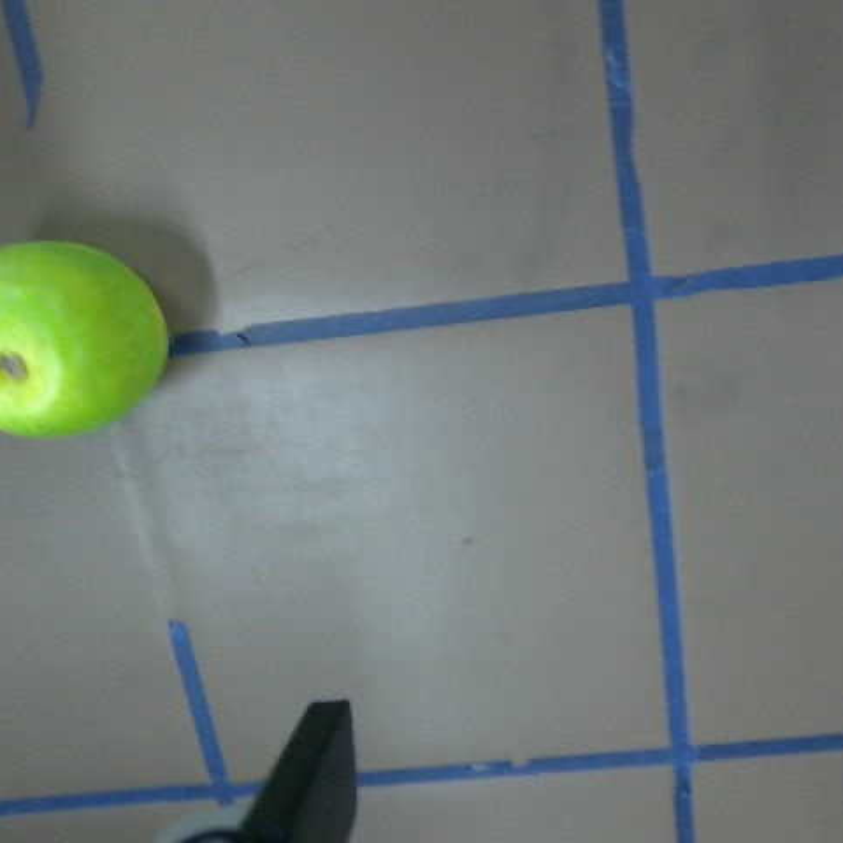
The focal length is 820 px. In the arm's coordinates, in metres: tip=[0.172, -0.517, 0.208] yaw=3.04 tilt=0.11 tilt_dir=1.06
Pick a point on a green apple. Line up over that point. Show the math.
Green apple: pixel (69, 338)
Where the gripper would land: (582, 447)
Gap right in the image ~ -0.195 m
Gap up in the image ~ 0.062 m
Image right, in the arm's axes = (cos(yaw), sin(yaw)) = (cos(3.04), sin(3.04)) = (-0.995, 0.101)
Image up, in the arm's axes = (-sin(yaw), cos(yaw)) = (-0.101, -0.995)
Move = gap right * image right + gap up * image up = -0.195 * (-0.995, 0.101) + 0.062 * (-0.101, -0.995) = (0.188, -0.081) m
New position = tip + move = (0.172, -0.517) + (0.188, -0.081) = (0.360, -0.598) m
Distance to move = sqrt(0.188**2 + (-0.081)**2) = 0.205 m
Already lined up (within 0.02 m)? 0.205 >= 0.02, so no
